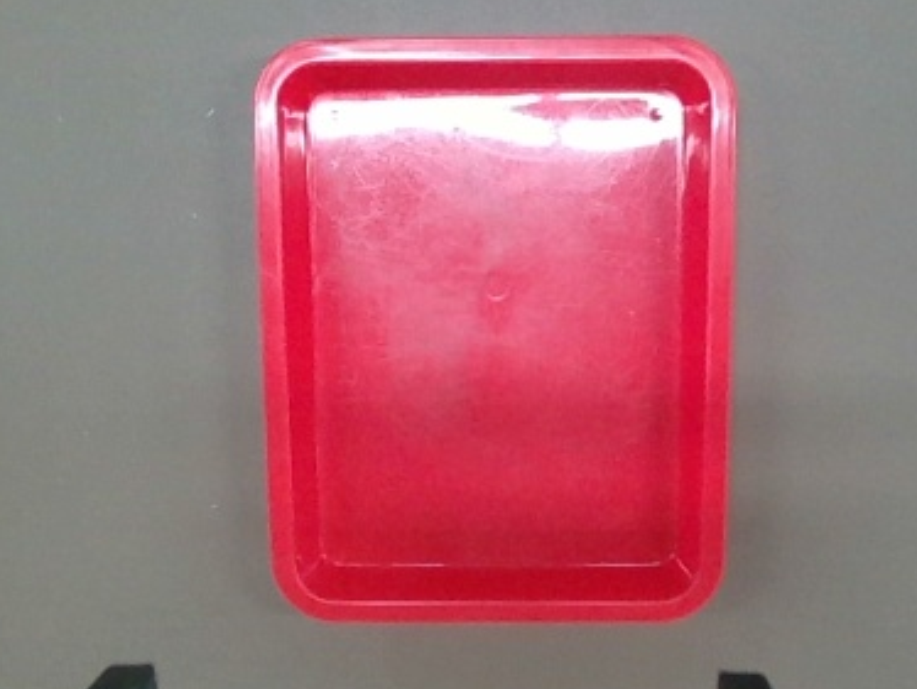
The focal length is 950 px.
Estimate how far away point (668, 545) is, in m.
0.58
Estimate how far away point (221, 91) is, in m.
0.55
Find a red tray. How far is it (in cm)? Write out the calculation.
Pixel: (494, 219)
Opposite edges: (495, 40), (495, 619)
Apparent size = 619 - 40 = 579 px
Physical size ≈ 33.0 cm
Depth = focal length × physical size / apparent size = 950 × 33.0 / 579 = 54.1 cm
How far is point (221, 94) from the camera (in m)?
0.55
